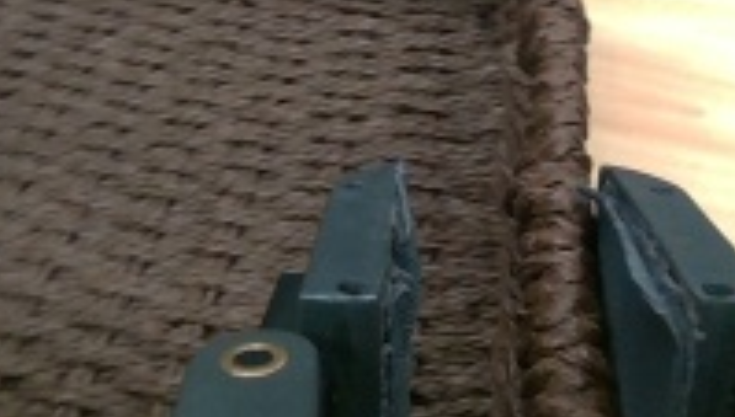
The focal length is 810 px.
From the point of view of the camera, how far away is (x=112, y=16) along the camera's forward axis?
1.037 ft

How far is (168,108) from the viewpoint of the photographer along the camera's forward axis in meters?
0.282

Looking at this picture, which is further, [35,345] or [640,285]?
[35,345]

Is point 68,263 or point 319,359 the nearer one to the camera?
point 319,359

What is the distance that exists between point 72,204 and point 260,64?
0.082 m

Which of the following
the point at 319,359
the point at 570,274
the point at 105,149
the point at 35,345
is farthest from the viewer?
the point at 105,149

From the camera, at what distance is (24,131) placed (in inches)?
11.04

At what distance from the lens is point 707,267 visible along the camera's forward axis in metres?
0.076

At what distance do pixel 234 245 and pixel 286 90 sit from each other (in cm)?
6.8

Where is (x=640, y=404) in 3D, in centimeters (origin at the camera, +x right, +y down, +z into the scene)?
(2.8, 2.0, 8.2)

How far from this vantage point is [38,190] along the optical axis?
26.3 cm

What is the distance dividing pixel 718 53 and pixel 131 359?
0.783 ft

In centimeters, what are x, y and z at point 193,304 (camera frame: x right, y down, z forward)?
(-4.7, 2.6, 22.9)

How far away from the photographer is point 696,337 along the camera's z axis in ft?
0.234

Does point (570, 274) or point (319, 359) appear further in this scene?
point (570, 274)

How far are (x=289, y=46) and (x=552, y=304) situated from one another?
0.714 feet

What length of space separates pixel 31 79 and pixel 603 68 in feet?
0.691

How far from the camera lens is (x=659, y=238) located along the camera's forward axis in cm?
8.3

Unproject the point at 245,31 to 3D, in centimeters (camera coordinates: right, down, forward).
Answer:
(-4.5, -6.7, 30.5)

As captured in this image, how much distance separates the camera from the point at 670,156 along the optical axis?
270 mm

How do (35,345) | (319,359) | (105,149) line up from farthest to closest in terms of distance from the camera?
(105,149) > (35,345) > (319,359)

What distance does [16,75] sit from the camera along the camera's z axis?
299 mm

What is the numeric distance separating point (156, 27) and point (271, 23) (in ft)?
0.143
